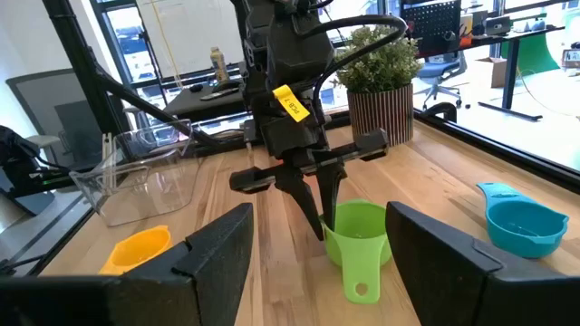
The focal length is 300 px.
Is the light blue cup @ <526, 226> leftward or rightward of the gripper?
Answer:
Should be right.
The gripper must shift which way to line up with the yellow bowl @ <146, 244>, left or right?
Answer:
Left, I think.
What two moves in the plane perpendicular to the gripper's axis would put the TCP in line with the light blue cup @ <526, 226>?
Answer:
Move the gripper 237 mm to the right and 116 mm down.
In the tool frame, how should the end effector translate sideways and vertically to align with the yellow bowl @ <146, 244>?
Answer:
To line the gripper up with the yellow bowl @ <146, 244> in its own frame, it should move 206 mm to the left and 177 mm down.
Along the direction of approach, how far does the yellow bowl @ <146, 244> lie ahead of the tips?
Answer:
About 225 mm.
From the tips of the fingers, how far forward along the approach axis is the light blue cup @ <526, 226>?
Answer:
Looks like 174 mm.
